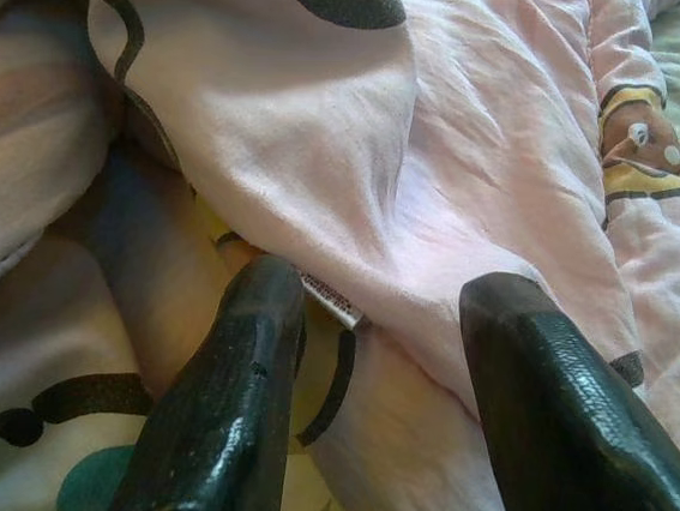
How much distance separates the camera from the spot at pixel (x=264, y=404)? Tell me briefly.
Roughly 2.5 inches.

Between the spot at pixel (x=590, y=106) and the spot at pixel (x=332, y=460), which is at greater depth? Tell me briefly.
The spot at pixel (x=590, y=106) is the more distant one.

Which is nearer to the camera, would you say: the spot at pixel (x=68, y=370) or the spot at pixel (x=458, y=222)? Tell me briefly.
The nearer one is the spot at pixel (x=68, y=370).

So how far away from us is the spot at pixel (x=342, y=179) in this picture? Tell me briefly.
It's 5.2 inches away.

